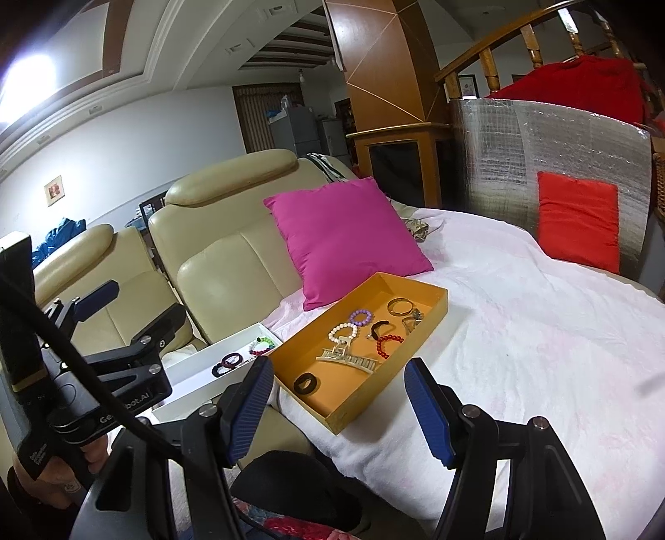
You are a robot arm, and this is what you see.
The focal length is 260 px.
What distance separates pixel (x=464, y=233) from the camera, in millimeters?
I'd estimate 756 millimeters.
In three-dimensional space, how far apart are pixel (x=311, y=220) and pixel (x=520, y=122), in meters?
Around 0.985 meters.
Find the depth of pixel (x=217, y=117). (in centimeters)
Maybe 310.4 centimeters.
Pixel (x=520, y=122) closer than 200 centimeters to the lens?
yes
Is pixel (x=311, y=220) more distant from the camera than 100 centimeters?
no
